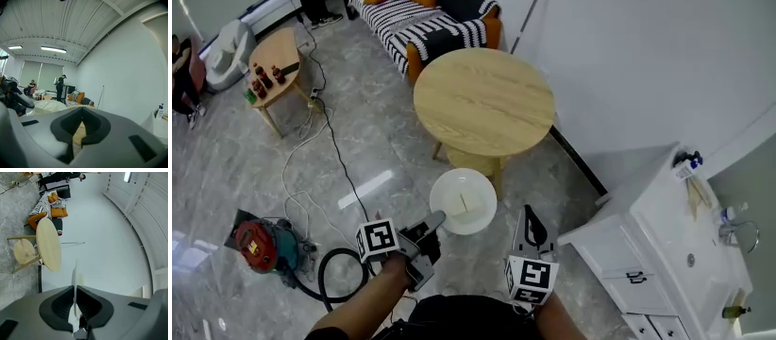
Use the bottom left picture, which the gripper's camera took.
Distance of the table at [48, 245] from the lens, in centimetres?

about 44.7cm

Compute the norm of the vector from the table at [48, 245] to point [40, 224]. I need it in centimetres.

about 17.8cm

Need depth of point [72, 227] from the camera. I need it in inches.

about 56.3in

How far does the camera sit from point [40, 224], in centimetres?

about 34.3cm

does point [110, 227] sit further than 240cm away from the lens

no

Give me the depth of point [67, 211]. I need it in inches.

about 65.5in

